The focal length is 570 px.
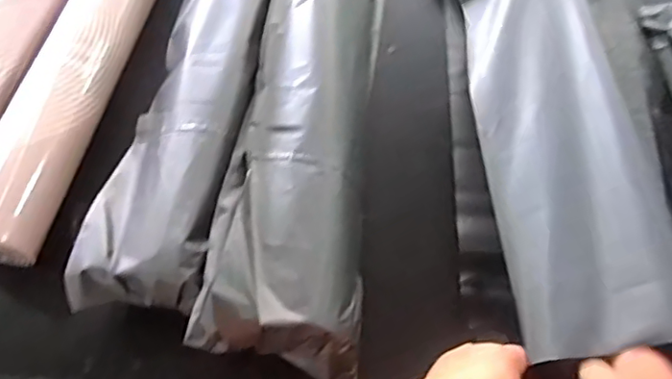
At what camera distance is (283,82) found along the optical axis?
0.598 metres

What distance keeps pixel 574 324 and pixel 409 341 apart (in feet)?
0.513

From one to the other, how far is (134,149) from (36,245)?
0.139m

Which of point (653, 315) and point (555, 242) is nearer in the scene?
point (653, 315)

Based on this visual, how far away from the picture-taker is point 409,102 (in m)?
0.696

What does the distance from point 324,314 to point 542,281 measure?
0.629ft

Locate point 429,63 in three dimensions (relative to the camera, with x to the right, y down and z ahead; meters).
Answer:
(0.118, -0.161, 0.727)

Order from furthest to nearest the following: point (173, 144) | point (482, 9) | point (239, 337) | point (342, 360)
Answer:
point (482, 9), point (173, 144), point (342, 360), point (239, 337)

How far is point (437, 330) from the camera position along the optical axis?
1.886 ft

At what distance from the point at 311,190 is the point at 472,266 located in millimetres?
188

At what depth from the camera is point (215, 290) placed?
0.451 meters

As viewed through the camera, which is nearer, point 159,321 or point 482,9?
point 159,321

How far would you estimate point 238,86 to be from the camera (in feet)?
1.954

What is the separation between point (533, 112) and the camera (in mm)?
599

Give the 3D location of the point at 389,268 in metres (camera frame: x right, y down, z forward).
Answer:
(0.053, 0.080, 0.591)

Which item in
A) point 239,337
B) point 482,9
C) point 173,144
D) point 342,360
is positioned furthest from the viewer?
point 482,9

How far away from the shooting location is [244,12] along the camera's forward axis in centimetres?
64.3

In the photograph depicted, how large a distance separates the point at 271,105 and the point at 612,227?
337 mm

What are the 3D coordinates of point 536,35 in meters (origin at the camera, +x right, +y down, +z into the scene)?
(0.222, -0.173, 0.641)

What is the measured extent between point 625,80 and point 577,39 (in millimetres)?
153

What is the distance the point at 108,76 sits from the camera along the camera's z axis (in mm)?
658

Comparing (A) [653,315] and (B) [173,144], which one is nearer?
(A) [653,315]

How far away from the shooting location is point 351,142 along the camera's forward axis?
599 mm
